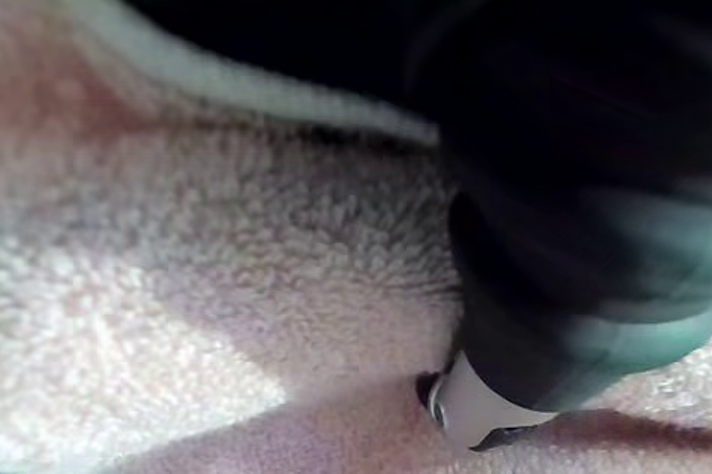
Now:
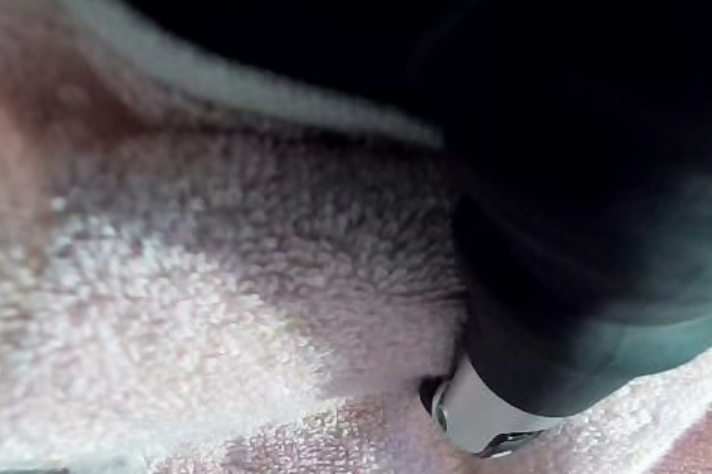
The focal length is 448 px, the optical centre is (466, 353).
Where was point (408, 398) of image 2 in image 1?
moved
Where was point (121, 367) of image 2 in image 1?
moved
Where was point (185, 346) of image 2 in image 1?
moved
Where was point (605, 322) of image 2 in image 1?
on the gripper
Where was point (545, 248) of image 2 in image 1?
on the gripper
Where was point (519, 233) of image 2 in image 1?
on the gripper
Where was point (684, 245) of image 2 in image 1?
on the gripper
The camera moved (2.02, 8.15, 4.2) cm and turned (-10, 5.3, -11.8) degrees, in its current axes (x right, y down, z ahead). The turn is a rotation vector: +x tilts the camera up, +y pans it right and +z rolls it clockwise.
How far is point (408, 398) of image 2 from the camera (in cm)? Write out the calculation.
In image 1: it moved, so can't triangulate
Depth ≈ 10.4 cm
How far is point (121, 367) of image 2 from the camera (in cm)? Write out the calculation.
In image 1: it moved, so can't triangulate
Depth ≈ 9.5 cm
